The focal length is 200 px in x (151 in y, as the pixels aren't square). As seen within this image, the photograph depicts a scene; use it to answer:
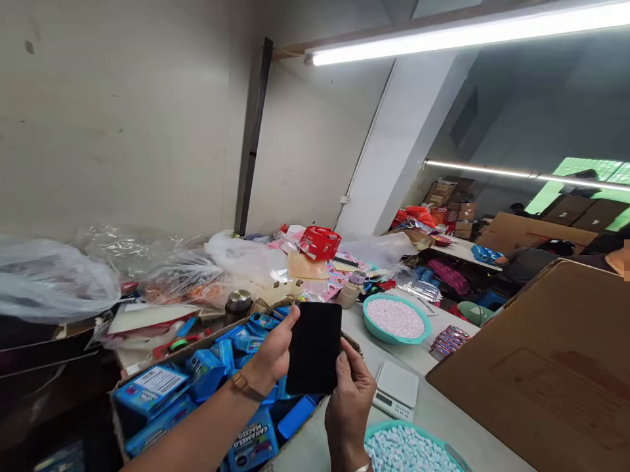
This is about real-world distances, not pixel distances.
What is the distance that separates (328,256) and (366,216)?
0.842m

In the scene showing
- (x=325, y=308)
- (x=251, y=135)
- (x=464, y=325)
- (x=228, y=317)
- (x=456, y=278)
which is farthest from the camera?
(x=456, y=278)

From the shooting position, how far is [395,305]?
1018 mm

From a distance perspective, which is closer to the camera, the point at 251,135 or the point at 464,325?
the point at 251,135

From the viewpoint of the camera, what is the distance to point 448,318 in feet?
3.554

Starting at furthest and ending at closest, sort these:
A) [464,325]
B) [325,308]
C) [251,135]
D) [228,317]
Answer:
[464,325]
[251,135]
[228,317]
[325,308]

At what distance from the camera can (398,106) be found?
4.526 ft

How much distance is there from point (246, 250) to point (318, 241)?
37.7cm

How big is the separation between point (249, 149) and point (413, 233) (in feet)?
6.176

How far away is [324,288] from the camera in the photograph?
103.0cm

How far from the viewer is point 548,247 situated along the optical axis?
1.835m

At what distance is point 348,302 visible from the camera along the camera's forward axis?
3.443 feet

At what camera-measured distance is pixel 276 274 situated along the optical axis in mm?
1002

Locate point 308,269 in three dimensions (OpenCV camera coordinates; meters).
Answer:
(-0.031, 0.248, 1.139)

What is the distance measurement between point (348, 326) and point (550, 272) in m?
0.747

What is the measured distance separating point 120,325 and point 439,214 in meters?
4.599

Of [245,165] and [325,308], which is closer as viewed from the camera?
[325,308]

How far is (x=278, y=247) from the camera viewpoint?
125.7 cm

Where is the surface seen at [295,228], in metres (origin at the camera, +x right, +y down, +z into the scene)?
(-0.136, -0.072, 1.497)

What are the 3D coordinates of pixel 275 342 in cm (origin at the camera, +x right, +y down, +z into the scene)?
(-5.7, 20.9, 30.7)

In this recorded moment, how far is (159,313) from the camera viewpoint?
741 millimetres

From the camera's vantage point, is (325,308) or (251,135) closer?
(325,308)

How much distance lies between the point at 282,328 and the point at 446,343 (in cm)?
92.9
